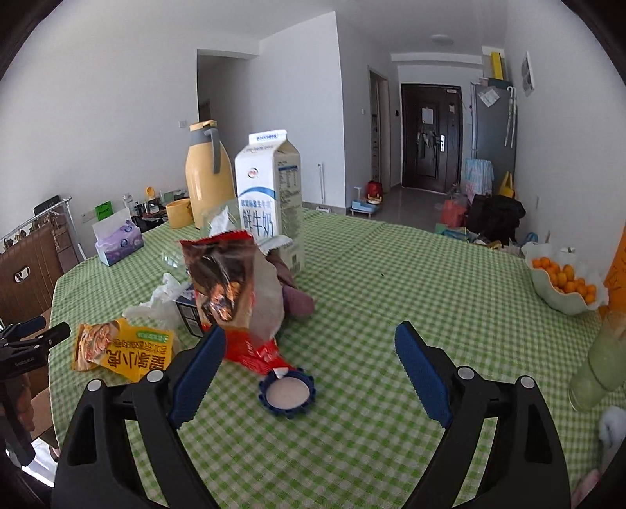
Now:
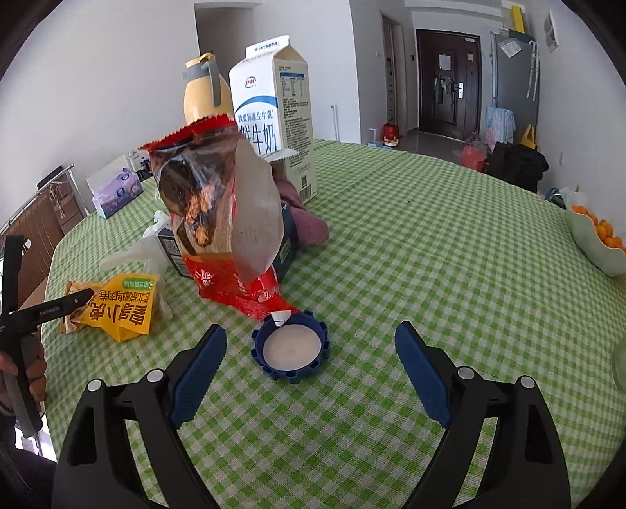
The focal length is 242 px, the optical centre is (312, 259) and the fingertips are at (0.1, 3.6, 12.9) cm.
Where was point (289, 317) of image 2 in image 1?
[287, 372]
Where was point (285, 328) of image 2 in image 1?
[283, 380]
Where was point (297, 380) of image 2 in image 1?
[291, 416]
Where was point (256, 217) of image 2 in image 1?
[264, 302]
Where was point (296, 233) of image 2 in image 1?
[289, 308]
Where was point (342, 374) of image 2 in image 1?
[325, 412]
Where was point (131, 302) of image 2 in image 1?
[147, 351]
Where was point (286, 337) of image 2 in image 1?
[283, 386]
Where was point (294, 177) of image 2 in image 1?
[286, 257]
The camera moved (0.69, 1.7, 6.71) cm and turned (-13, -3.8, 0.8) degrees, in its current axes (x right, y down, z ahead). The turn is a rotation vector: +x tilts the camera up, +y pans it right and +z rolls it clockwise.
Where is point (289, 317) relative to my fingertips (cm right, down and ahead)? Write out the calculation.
In image 1: (287, 372)
Lens distortion: too large to triangulate
Estimated depth ~ 16.0 cm
Right of the camera = (x - centre x) * depth / focal length = (289 - 312) * 16.0 / 242 = -1.5 cm
Down from the camera = (y - centre y) * depth / focal length = (317 - 259) * 16.0 / 242 = 3.8 cm
From the fingertips = (right, down, depth) - fingertips = (-1.5, 3.8, 16.0) - (0.1, 3.6, 12.9) = (-1.6, 0.2, 3.1) cm
Between the fingers? no
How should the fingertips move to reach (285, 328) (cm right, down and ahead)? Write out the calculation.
In image 1: (283, 380)
Lens distortion: too large to triangulate
Estimated depth ~ 17.1 cm
Right of the camera ~ -1.9 cm
Down from the camera ~ 5.1 cm
From the fingertips = (right, down, depth) - fingertips = (-1.9, 5.1, 17.1) - (0.1, 3.6, 12.9) = (-2.0, 1.5, 4.2) cm
Between the fingers? no
